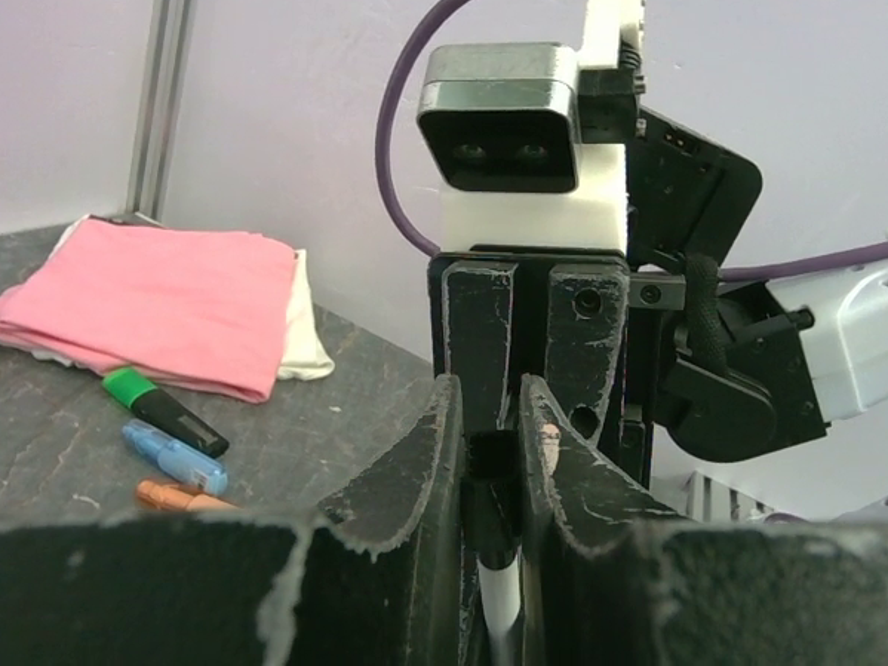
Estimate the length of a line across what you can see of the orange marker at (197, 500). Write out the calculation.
Physical size: about 6.0 cm
Opposite edges: (135, 492), (236, 506)
Size in pixels = sqrt((236 - 135)^2 + (506 - 492)^2) = 102 px
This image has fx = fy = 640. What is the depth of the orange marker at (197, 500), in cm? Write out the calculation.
Depth = focal length * physical size / size in pixels = 640 * 6.0 / 102 = 37.6 cm
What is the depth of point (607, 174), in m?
0.191
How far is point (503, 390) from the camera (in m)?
0.179
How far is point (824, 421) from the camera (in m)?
0.271
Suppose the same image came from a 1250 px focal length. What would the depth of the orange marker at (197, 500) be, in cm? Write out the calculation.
Depth = focal length * physical size / size in pixels = 1250 * 6.0 / 102 = 73.5 cm
